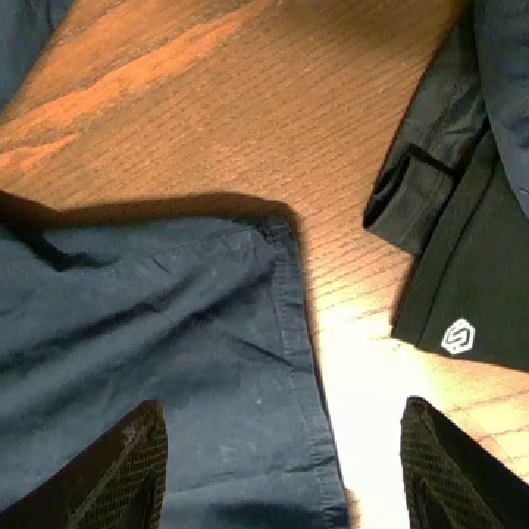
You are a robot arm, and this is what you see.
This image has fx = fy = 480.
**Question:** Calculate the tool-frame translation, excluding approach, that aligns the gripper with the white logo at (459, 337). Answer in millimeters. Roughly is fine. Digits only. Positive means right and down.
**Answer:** (+91, +66)

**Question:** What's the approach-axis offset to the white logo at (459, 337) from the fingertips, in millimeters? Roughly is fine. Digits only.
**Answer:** 136

